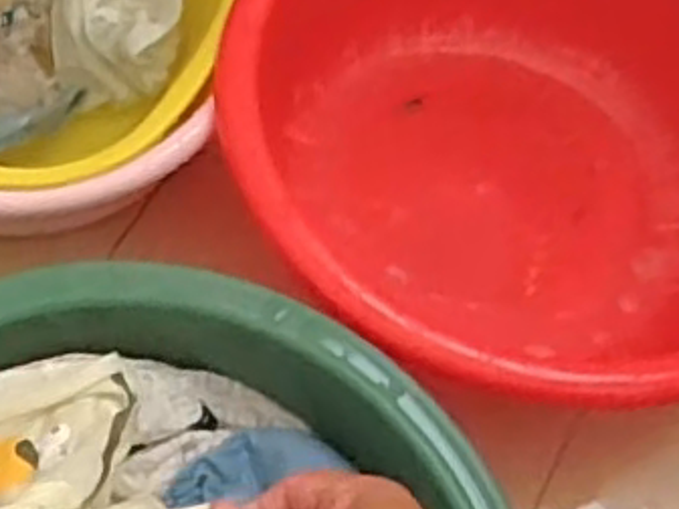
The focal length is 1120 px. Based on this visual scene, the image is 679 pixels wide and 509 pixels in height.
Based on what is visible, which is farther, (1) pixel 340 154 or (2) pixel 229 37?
(1) pixel 340 154

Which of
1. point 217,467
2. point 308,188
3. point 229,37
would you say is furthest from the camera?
point 308,188

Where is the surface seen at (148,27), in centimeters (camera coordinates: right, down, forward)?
(-12.0, -14.4, 70.2)

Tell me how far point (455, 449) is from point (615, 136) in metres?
0.345

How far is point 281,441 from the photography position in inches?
23.91

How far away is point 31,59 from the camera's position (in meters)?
0.701

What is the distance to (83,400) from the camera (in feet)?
1.797

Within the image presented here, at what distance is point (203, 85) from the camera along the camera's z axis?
669 mm

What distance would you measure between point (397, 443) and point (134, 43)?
11.91 inches

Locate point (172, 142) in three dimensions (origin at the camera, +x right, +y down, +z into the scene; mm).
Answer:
(-98, -66, 658)

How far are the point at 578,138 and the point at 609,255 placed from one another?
8.4cm

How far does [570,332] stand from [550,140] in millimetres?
137

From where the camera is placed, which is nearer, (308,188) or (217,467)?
(217,467)

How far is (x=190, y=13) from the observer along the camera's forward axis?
0.735m

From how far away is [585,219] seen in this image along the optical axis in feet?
2.671

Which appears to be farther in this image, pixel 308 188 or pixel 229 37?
pixel 308 188

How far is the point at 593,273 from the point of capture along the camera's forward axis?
80.1 cm

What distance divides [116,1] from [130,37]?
0.026m

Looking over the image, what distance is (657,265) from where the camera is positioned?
80.7 cm

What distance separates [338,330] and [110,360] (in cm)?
11.9

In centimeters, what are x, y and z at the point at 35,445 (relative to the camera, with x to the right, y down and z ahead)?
(-14.8, 9.4, 53.4)

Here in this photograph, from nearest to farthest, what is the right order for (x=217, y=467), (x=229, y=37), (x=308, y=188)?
(x=217, y=467) → (x=229, y=37) → (x=308, y=188)

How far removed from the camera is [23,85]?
0.690m
